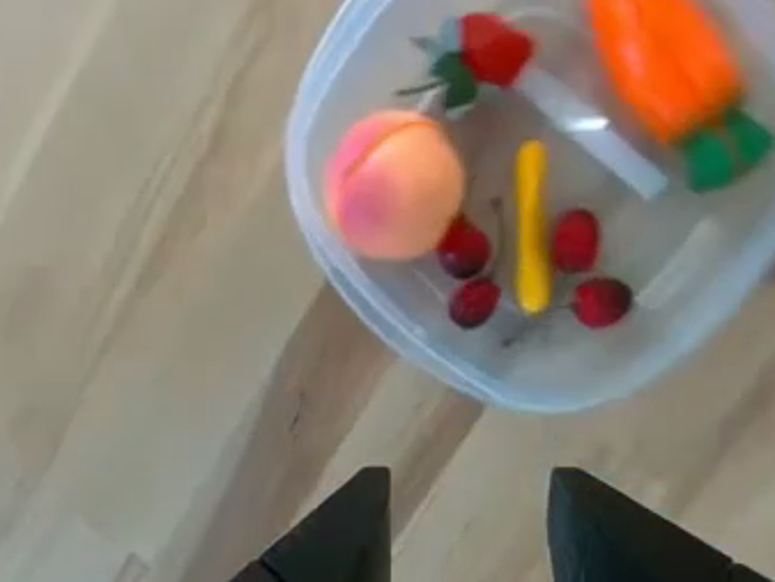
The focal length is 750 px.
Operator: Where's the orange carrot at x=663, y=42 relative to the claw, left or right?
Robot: right
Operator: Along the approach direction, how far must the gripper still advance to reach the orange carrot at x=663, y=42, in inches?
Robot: 7.2
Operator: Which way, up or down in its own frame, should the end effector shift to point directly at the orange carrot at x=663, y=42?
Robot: up
